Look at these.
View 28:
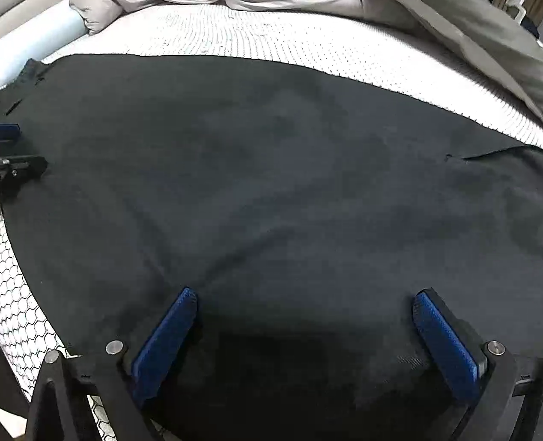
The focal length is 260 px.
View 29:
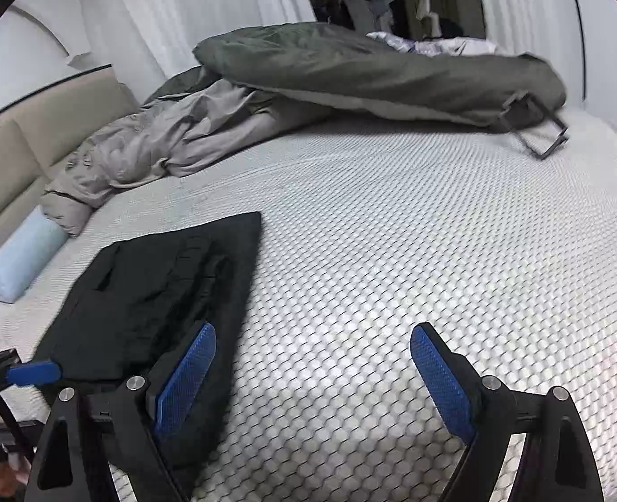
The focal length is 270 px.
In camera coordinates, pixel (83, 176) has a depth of sixty centimetres.
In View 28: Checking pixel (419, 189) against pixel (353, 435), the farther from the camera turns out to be pixel (419, 189).
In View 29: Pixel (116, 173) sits sixty-five centimetres from the camera.
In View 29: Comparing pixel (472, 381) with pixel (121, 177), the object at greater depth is pixel (121, 177).
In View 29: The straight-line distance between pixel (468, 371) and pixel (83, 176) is ninety-six centimetres.
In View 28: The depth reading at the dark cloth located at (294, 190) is thirteen centimetres.
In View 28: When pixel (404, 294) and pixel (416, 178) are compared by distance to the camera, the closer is pixel (404, 294).
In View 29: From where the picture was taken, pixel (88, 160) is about sixty-three centimetres away.
